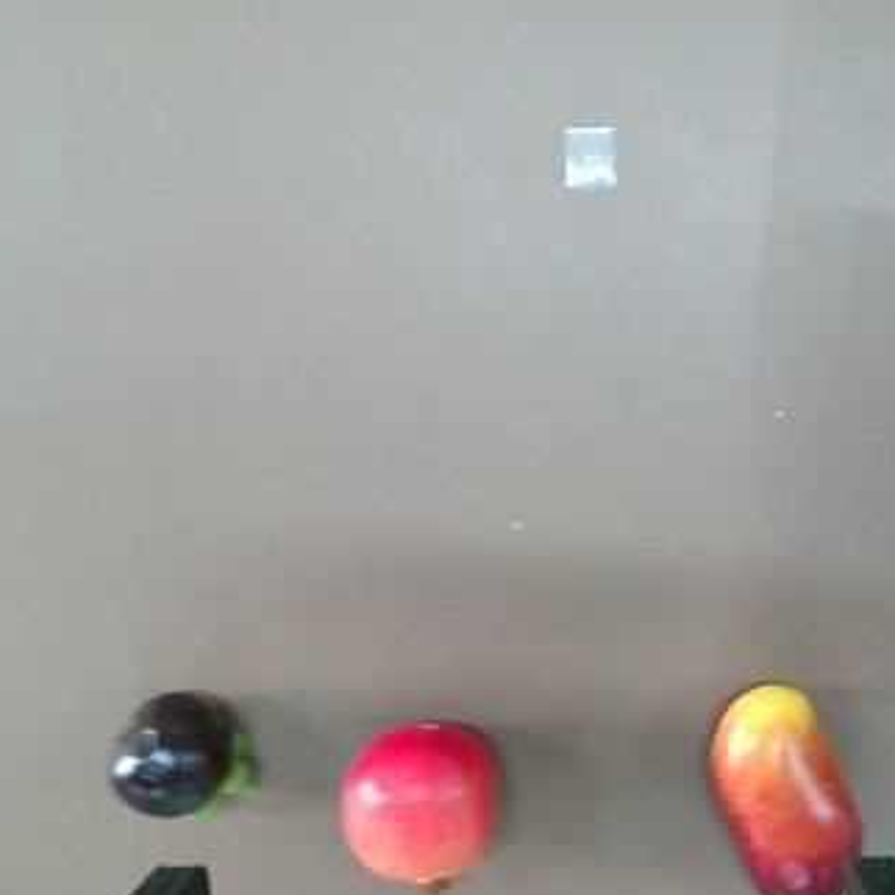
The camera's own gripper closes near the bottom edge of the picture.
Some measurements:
Prompt: how much left or right till im lined up with the red pomegranate
Response: 7.8 cm left.

Prompt: how far is the red-yellow mango off the gripper centerline, left or right?
Response: 9.8 cm right.

Prompt: Compute the distance along the gripper's forward axis from the finger tips to the small dark fruit.
Response: 36.0 cm.

Prompt: Let me know the depth of the red-yellow mango.
Response: 52.3 cm.

Prompt: what's the side-to-side gap from the fingers to the small dark fruit
Response: 20.0 cm left.

Prompt: 50 cm forward along the gripper axis — would that still leave it short of the red pomegranate?
Response: No.

